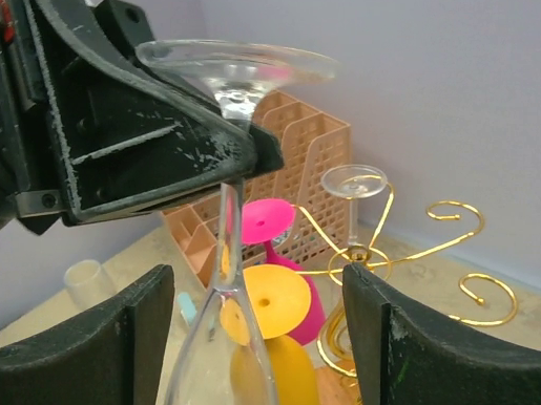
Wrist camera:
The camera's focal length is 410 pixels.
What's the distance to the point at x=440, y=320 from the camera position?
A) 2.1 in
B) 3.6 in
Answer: B) 3.6 in
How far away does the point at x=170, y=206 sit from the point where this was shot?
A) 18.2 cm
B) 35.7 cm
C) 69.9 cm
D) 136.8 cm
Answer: A) 18.2 cm
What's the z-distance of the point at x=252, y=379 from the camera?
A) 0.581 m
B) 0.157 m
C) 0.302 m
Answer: B) 0.157 m
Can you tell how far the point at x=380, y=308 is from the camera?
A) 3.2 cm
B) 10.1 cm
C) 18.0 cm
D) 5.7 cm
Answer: B) 10.1 cm
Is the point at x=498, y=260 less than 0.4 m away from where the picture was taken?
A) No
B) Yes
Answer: A) No
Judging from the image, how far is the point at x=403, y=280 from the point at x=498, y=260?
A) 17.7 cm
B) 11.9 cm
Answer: A) 17.7 cm
